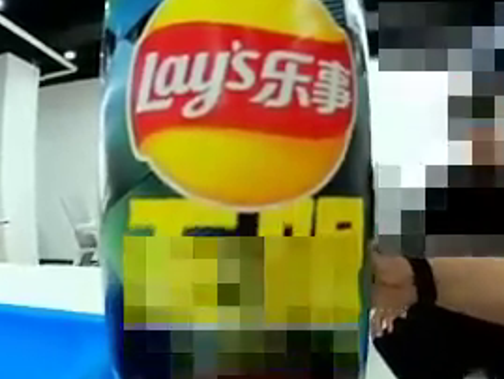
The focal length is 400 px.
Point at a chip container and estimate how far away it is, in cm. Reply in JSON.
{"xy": [238, 241], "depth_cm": 7.0}
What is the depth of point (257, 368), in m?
0.071
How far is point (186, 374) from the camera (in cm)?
7.2
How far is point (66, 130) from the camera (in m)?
4.648
